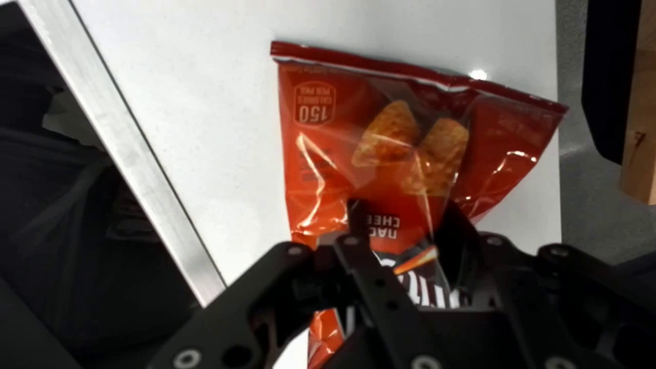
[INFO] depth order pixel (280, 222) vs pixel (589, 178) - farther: Pixel (589, 178).
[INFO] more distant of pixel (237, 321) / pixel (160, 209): Pixel (160, 209).
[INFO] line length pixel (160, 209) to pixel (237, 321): 4.7 inches.
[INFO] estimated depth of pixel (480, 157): 6.8 inches.
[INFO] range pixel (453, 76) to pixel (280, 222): 4.5 inches.
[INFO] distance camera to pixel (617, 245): 56.3 inches.
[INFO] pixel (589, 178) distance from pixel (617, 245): 14.2 inches.
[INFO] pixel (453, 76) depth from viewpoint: 7.0 inches.
